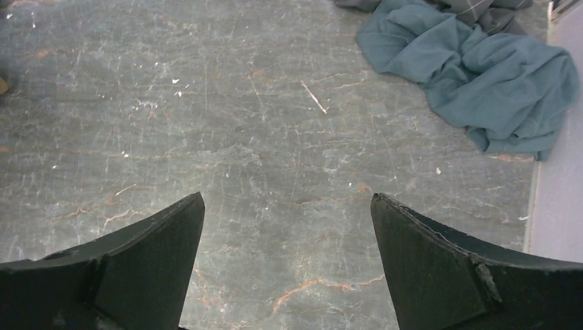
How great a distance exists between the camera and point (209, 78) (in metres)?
0.492

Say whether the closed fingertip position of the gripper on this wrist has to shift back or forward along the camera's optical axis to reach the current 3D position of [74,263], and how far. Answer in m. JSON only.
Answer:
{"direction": "back", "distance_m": 0.086}

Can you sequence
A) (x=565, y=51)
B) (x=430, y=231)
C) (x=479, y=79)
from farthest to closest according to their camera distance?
1. (x=565, y=51)
2. (x=479, y=79)
3. (x=430, y=231)

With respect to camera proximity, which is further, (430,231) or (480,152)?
(480,152)

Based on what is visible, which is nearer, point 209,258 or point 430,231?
point 430,231

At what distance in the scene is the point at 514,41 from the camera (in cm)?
42.7

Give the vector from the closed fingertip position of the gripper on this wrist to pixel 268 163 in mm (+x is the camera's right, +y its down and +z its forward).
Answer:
(-32, -20, 315)

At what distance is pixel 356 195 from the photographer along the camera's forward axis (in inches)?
18.04

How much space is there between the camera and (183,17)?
20.26 inches

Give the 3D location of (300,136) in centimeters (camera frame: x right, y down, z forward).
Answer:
(1.7, -4.7, 47.6)

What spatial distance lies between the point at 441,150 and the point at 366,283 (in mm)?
242

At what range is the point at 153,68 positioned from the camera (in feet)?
1.620

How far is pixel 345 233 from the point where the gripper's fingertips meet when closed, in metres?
0.320

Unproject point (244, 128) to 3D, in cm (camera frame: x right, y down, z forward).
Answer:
(-7.3, -5.9, 47.6)

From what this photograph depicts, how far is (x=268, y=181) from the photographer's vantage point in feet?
1.507

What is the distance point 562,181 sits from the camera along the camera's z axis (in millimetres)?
459

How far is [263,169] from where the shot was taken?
463 mm

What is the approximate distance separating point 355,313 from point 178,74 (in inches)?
18.22

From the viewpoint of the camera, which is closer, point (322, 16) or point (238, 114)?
point (238, 114)

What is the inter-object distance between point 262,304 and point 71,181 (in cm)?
34.6

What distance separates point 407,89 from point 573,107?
267 mm

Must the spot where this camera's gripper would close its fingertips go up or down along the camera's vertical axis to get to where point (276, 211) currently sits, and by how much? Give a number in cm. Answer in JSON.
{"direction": "down", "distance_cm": 5.2}

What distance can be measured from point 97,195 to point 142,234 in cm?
43.6

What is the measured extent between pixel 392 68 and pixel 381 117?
79mm

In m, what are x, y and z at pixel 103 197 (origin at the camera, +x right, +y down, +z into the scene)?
(-0.284, 0.048, 0.448)

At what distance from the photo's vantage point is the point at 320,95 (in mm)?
491

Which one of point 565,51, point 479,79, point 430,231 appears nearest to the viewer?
point 430,231
